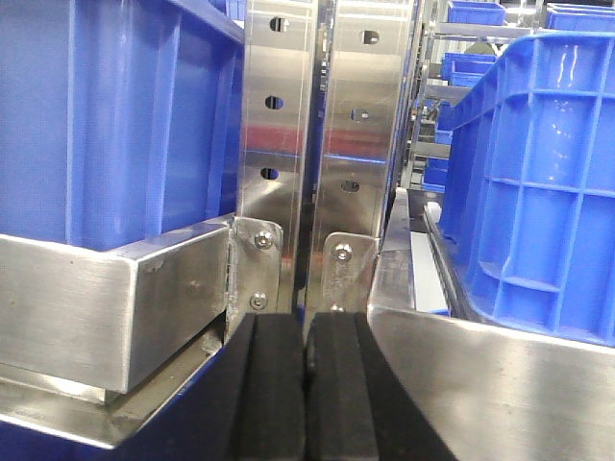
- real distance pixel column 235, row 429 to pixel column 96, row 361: 21 cm
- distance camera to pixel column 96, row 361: 26 cm
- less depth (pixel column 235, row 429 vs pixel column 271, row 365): pixel column 235, row 429
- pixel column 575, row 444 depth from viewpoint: 22 cm
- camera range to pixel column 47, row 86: 28 cm
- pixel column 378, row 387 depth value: 9 cm
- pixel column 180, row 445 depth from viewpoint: 7 cm
